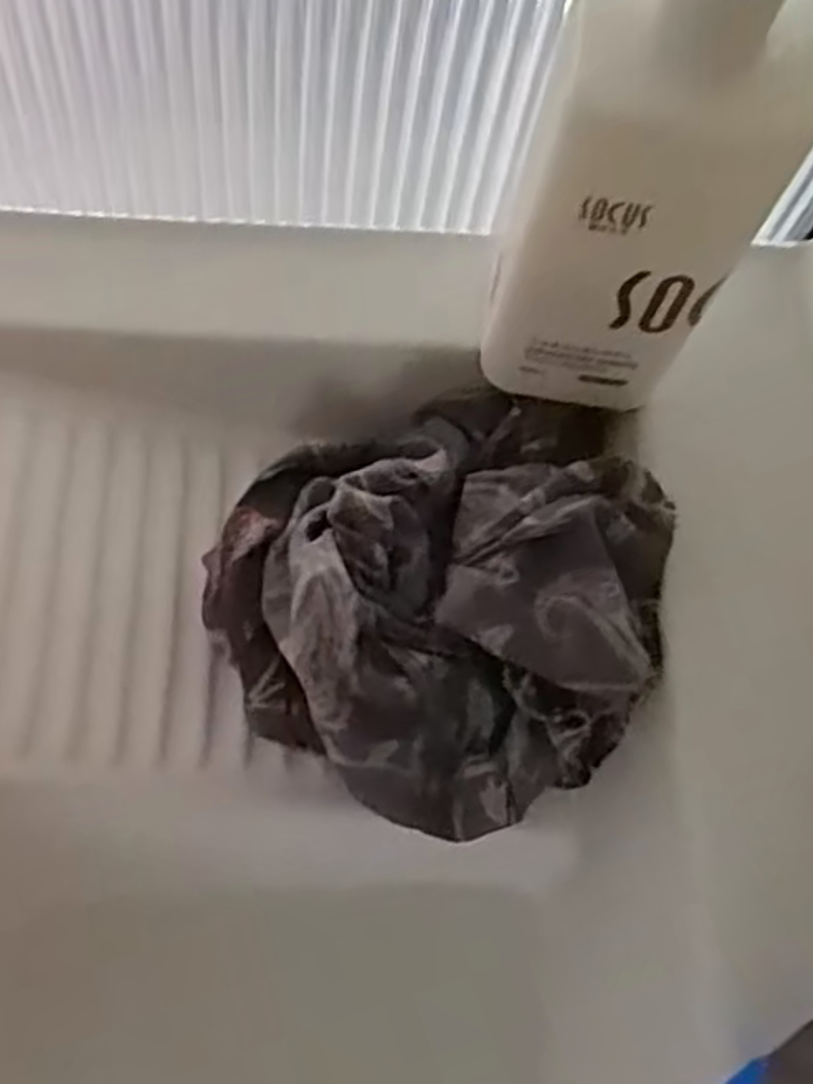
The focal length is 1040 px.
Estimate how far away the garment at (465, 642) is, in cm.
43.4
